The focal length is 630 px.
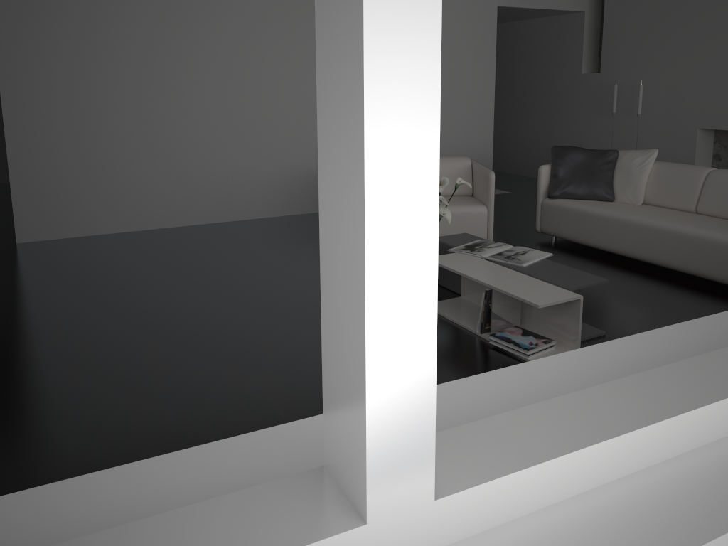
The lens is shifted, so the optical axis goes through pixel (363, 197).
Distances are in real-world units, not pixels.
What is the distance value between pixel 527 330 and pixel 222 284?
6.90ft

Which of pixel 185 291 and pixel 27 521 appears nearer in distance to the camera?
pixel 27 521

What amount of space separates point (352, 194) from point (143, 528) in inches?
15.5

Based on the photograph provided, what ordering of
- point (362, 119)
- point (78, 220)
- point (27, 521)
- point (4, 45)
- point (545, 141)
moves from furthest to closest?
point (545, 141)
point (78, 220)
point (4, 45)
point (27, 521)
point (362, 119)

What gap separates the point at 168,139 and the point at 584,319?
4.11 m

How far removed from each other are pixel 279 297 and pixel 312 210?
8.94 ft

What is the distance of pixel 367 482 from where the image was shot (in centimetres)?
62

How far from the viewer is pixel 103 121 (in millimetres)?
5694

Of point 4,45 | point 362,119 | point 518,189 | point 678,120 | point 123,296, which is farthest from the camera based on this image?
point 518,189

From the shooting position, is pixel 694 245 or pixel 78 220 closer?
pixel 694 245

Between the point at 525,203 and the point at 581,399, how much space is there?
6527 millimetres

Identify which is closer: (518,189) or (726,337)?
(726,337)

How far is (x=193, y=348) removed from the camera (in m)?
3.30

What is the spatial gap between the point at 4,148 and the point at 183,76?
14.7ft

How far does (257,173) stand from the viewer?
6414 mm

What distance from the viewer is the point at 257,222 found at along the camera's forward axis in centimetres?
629

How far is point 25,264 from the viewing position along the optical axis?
489 cm

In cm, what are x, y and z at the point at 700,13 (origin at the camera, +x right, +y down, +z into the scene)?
(356, -195, 662)

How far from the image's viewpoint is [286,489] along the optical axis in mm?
680

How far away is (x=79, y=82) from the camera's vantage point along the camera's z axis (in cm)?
556

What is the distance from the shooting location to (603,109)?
789 centimetres

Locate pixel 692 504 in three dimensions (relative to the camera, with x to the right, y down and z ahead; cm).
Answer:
(39, 36, 74)

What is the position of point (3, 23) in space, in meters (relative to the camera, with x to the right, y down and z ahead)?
(-3.01, -1.46, 5.23)
